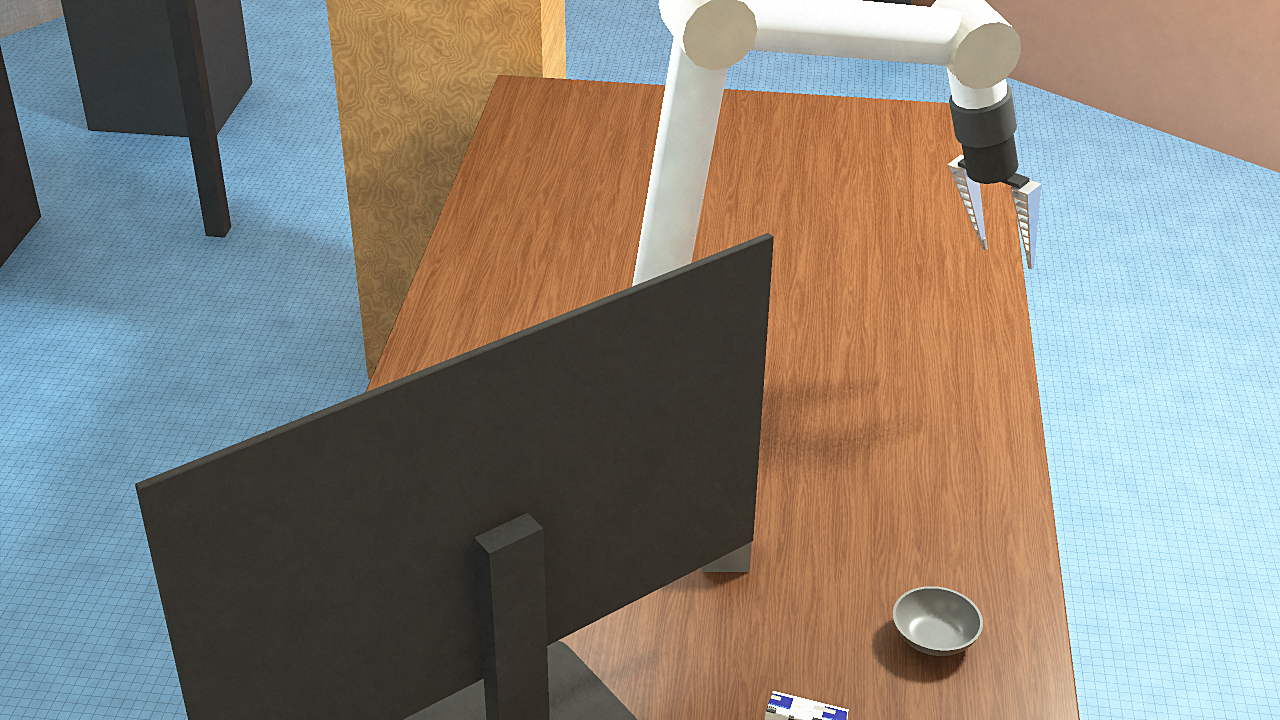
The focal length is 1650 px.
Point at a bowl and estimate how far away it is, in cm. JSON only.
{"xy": [937, 620], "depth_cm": 173.2}
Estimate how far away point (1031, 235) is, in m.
1.906
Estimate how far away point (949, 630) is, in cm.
172.1
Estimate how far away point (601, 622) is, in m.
1.731
